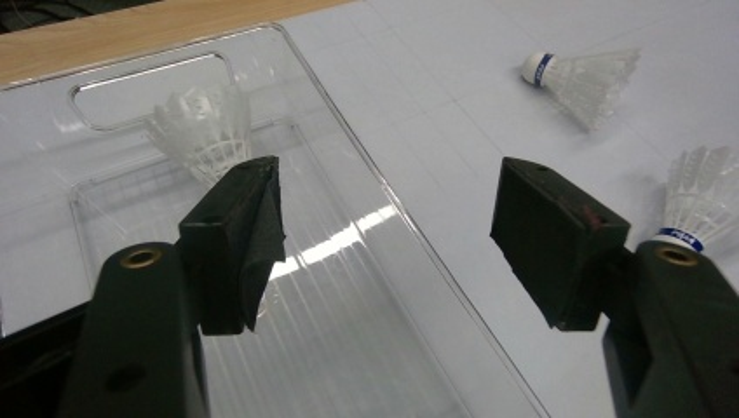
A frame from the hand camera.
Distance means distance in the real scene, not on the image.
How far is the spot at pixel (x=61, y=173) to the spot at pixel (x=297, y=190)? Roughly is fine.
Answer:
15 cm
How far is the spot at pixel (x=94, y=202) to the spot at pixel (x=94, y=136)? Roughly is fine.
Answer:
6 cm
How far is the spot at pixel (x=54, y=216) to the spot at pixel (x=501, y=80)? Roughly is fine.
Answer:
34 cm
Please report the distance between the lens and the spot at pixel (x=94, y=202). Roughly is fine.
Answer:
24 cm
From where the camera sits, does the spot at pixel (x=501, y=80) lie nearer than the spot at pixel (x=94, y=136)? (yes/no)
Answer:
no
